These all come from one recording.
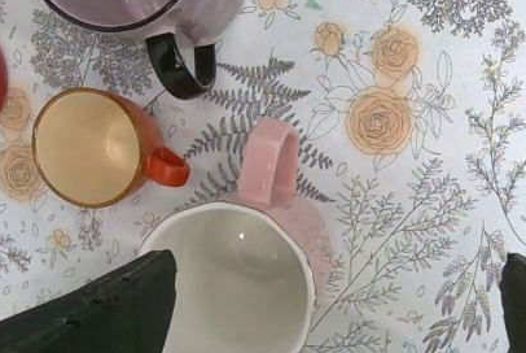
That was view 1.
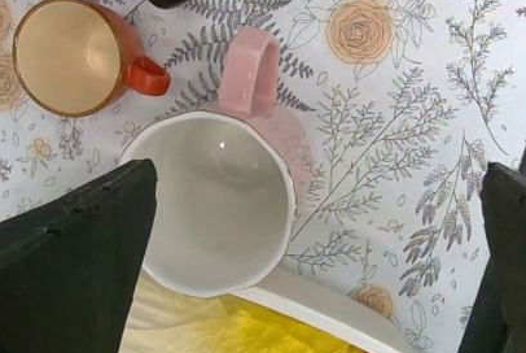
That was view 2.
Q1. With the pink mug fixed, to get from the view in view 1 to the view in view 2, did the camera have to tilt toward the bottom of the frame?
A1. yes

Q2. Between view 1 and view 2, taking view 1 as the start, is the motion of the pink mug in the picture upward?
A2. yes

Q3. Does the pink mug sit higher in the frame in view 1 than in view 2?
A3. no

